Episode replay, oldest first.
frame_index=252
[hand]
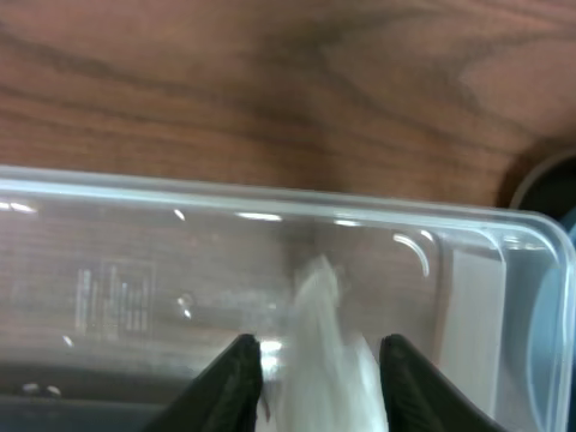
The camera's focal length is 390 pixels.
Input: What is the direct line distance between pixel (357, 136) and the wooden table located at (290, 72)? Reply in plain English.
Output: Straight-line distance, pixel (357, 136) to the wooden table located at (290, 72): 2.1 inches.
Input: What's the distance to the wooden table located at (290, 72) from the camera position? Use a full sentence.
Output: The scene depth at the wooden table located at (290, 72) is 9.1 inches.
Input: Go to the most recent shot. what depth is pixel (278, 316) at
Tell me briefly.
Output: Pixel (278, 316) appears at a camera distance of 9.1 inches.
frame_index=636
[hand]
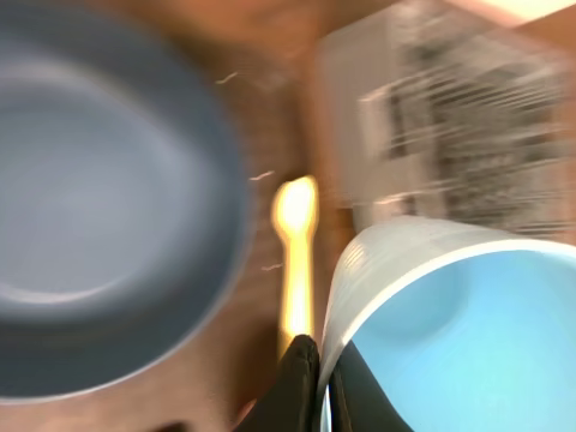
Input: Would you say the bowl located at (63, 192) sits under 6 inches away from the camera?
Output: Nope
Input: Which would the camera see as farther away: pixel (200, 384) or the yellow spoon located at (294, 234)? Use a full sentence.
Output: Between the yellow spoon located at (294, 234) and pixel (200, 384), the one that lies farther from the camera is the yellow spoon located at (294, 234).
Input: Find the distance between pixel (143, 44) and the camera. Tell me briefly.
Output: Pixel (143, 44) is at a depth of 9.3 inches.
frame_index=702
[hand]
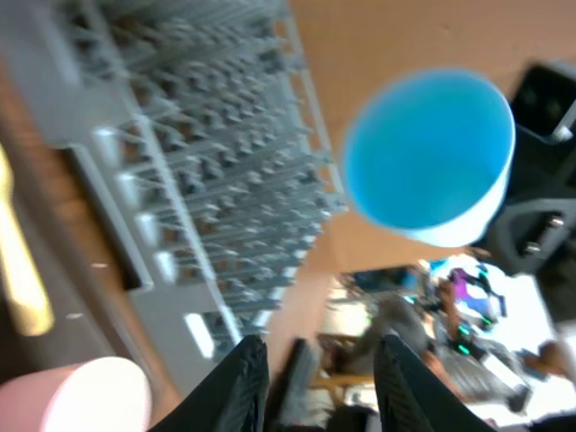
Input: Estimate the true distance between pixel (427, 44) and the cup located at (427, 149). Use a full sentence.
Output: Measured in 3D, the distance from pixel (427, 44) to the cup located at (427, 149) is 27.2 inches.
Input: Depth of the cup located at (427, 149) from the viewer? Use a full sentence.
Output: The estimated depth of the cup located at (427, 149) from the camera is 7.9 inches.
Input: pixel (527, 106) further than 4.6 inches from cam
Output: Yep
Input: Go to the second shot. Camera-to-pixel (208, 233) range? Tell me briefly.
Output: Along the camera's viewing axis, pixel (208, 233) is 10.8 inches out.
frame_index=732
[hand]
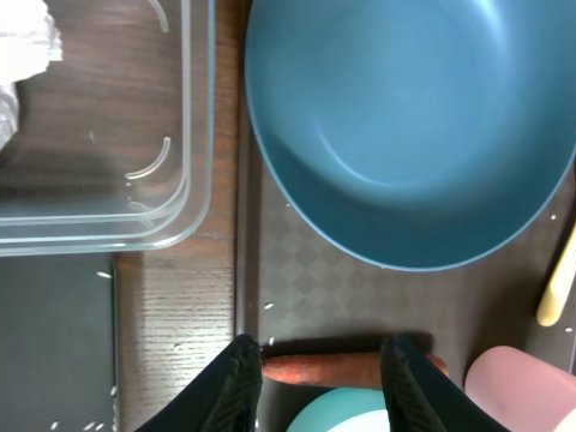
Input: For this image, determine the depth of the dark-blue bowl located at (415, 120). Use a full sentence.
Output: From the viewpoint of this photo, the dark-blue bowl located at (415, 120) is 9.6 inches away.
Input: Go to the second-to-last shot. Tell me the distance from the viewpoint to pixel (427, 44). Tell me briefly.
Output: The z-distance from the camera to pixel (427, 44) is 30.6 inches.
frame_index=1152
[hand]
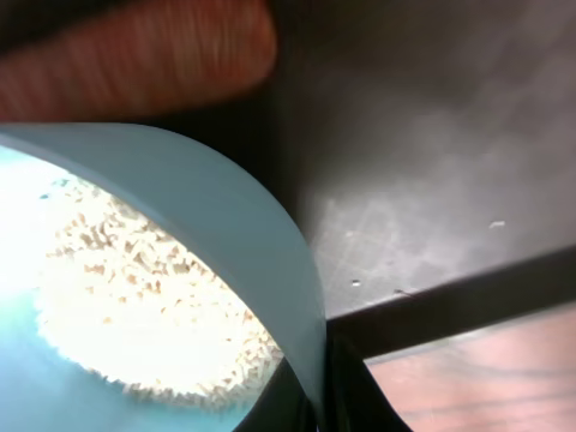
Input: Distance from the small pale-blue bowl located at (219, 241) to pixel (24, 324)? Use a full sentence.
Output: distance from pixel (24, 324) to the small pale-blue bowl located at (219, 241) is roughly 3.9 inches
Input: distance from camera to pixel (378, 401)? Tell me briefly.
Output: Pixel (378, 401) appears at a camera distance of 2.4 inches.
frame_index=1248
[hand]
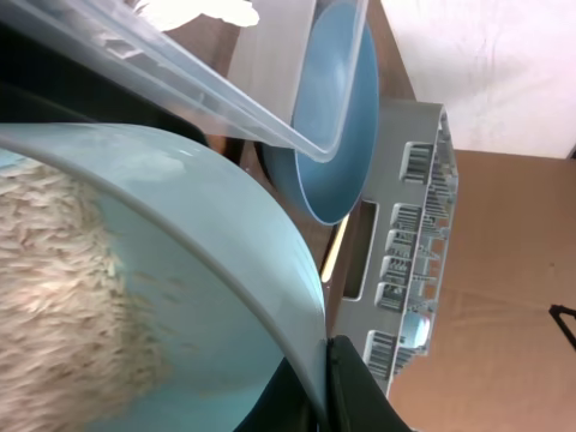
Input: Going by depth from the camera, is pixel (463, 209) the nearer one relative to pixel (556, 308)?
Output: Nope
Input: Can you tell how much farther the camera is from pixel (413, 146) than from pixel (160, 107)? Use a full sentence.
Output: The distance from the camera to pixel (413, 146) exceeds that to pixel (160, 107) by 14.7 inches.
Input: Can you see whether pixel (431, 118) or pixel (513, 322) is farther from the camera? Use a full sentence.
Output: Of the pair pixel (431, 118) and pixel (513, 322), the one farther out is pixel (513, 322).
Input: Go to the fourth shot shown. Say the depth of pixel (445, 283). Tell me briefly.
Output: In camera coordinates, pixel (445, 283) has a depth of 10.7 inches.
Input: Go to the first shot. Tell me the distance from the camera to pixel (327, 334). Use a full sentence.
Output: The estimated depth of pixel (327, 334) from the camera is 8.9 inches.
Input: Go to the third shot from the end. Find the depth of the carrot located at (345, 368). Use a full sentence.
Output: Seen from the camera, the carrot located at (345, 368) lies at a depth of 9.7 inches.
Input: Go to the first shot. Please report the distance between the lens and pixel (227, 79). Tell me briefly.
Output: Looking through the camera, pixel (227, 79) is about 9.1 inches away.
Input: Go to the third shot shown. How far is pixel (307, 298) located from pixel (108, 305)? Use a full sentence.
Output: Taking depth into account, pixel (307, 298) and pixel (108, 305) are 19.6 inches apart.
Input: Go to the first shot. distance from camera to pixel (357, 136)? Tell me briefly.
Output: The distance between the lens and pixel (357, 136) is 9.0 inches.
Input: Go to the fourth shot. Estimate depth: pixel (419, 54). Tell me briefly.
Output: The camera is separated from pixel (419, 54) by 9.3 inches.
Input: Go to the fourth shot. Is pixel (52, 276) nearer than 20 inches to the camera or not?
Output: Yep
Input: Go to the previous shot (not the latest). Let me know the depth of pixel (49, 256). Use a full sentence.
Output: By my estimate, pixel (49, 256) is 4.9 inches from the camera.
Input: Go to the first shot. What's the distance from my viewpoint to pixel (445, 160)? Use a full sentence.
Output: From where the picture was taken, pixel (445, 160) is about 9.0 inches away.
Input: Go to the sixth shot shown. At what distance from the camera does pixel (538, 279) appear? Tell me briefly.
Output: The camera is separated from pixel (538, 279) by 39.2 inches.
